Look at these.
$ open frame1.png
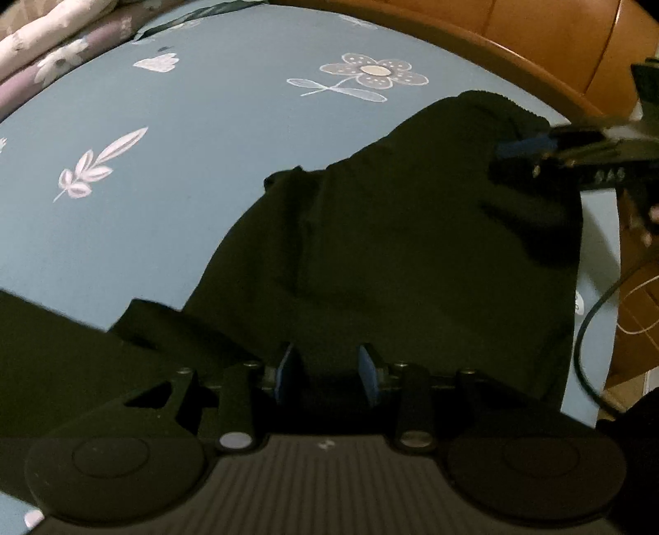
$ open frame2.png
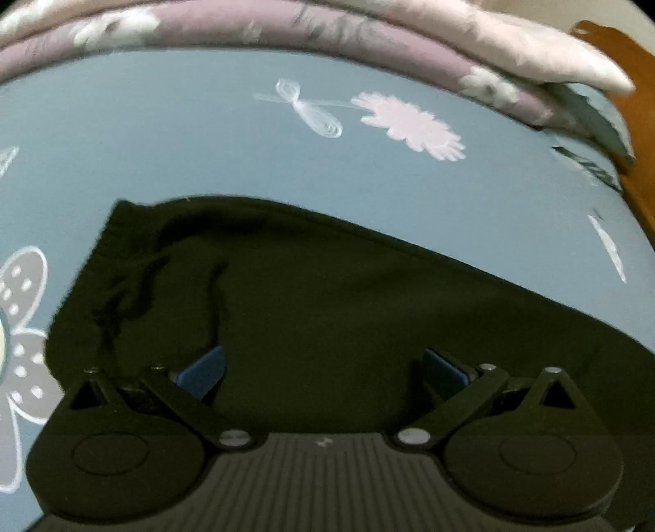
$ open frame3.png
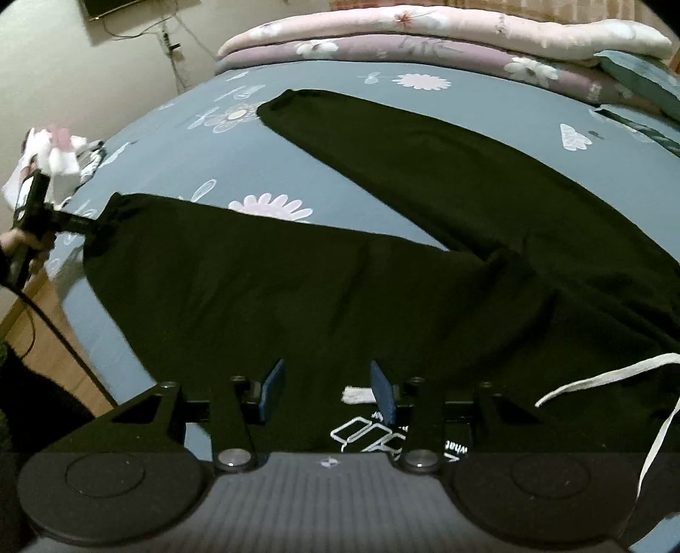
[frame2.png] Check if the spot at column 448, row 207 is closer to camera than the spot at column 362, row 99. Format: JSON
{"result": true}
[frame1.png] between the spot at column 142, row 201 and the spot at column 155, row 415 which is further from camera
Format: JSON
{"result": "spot at column 142, row 201"}
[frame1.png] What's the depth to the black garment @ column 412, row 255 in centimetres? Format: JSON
{"result_cm": 19.0}
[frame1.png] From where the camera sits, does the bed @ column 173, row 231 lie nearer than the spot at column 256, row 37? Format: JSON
{"result": true}
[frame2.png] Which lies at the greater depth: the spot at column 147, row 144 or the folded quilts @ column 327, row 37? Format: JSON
{"result": "folded quilts @ column 327, row 37"}
